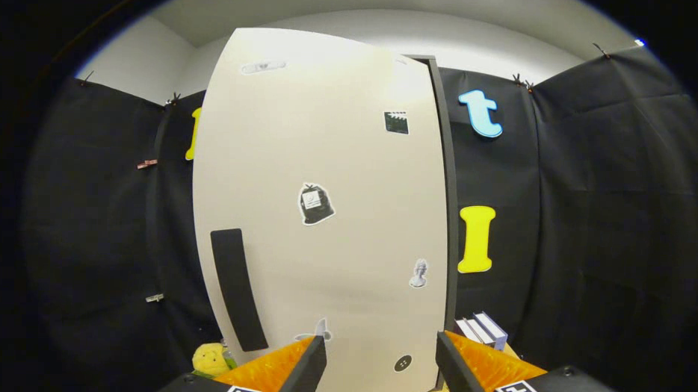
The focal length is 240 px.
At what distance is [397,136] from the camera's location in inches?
11.93

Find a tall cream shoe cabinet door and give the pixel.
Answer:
[320, 217]

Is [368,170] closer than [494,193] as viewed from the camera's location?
Yes

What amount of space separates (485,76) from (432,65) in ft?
2.425

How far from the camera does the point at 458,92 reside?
0.833 meters

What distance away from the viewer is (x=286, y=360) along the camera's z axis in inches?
3.85

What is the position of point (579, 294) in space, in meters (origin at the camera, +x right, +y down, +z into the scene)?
(0.805, 0.355, 0.497)

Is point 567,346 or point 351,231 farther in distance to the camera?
point 567,346

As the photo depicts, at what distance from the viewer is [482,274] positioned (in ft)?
2.549

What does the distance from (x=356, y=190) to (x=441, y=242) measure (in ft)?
0.511

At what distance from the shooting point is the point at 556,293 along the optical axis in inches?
23.98

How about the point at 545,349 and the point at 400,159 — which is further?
the point at 545,349

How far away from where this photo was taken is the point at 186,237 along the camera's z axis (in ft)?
2.652

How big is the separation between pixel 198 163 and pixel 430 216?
28.5 cm

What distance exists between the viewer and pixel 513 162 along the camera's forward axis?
2.576 feet

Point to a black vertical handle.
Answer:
[238,289]

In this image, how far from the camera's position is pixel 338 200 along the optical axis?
259 mm

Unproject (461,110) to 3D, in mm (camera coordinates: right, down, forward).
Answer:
(412, -399, 823)

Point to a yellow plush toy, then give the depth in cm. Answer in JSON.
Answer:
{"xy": [211, 361], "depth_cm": 46.5}

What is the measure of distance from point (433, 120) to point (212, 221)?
1.049ft
